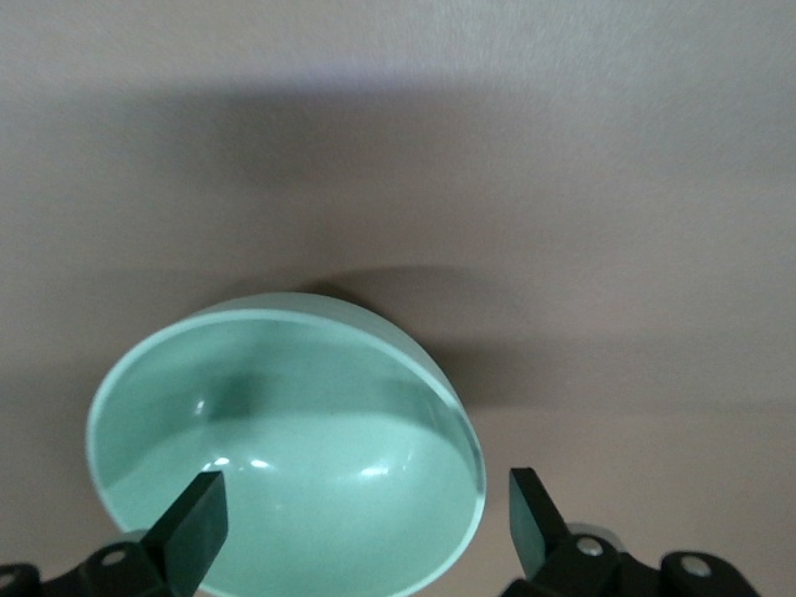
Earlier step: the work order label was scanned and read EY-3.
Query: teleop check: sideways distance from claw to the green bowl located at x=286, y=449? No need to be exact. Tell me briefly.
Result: 40 mm to the left, more or less.
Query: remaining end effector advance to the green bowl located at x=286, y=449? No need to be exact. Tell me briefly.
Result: It's 51 mm.
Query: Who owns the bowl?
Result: I can't tell from the photo who owns it.
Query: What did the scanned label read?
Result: The scanned label read EY-3.
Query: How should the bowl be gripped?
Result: Gently, by pinching its rim.
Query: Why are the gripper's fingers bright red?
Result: The gripper's fingers aren't red; they are black.
